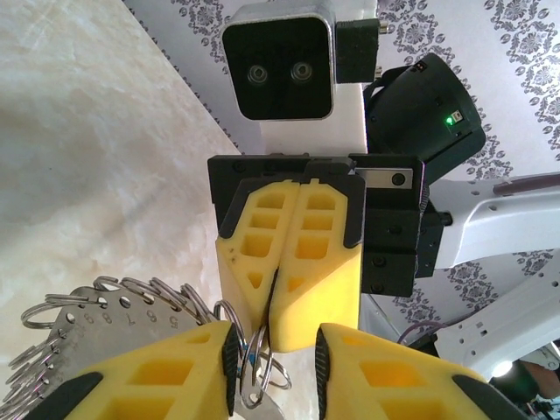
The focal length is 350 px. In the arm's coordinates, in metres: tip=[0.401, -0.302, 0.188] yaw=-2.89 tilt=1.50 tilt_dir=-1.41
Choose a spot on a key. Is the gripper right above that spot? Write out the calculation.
Key: at (254, 399)
Spot straight below the gripper: (267, 343)
Offset right in the image ≈ 0.014 m, after correcting for the viewing angle (in raw pixels, the point is left of the landing spot)
Offset up in the image ≈ -0.005 m
Image right, in the arm's axes = (cos(yaw), sin(yaw)) = (cos(-2.89), sin(-2.89)) = (-0.969, -0.249)
Image up, in the arm's axes = (-sin(yaw), cos(yaw)) = (0.249, -0.969)
Move = offset right * image right + offset up * image up = 0.014 * (-0.969, -0.249) + (-0.005) * (0.249, -0.969) = (-0.015, 0.001) m
Goal = tip + move = (0.401, -0.302) + (-0.015, 0.001) = (0.386, -0.301) m
Distance to move = sqrt((-0.015)^2 + 0.001^2) = 0.015 m
Lined up (within 0.02 m)? 0.015 < 0.02, so yes
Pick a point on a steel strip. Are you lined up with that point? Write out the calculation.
Steel strip: at (87, 326)
Spot straight below the gripper: (267, 343)
Offset right in the image ≈ -0.026 m
Offset up in the image ≈ 0.019 m
Image right, in the arm's axes = (cos(yaw), sin(yaw)) = (cos(-2.89), sin(-2.89)) = (-0.969, -0.249)
Image up, in the arm's axes = (-sin(yaw), cos(yaw)) = (0.249, -0.969)
Move = offset right * image right + offset up * image up = -0.026 * (-0.969, -0.249) + 0.019 * (0.249, -0.969) = (0.030, -0.012) m
Goal = tip + move = (0.401, -0.302) + (0.030, -0.012) = (0.431, -0.314) m
Distance to move = sqrt(0.030^2 + (-0.012)^2) = 0.032 m
Lined up (within 0.02 m)? 0.032 >= 0.02, so no
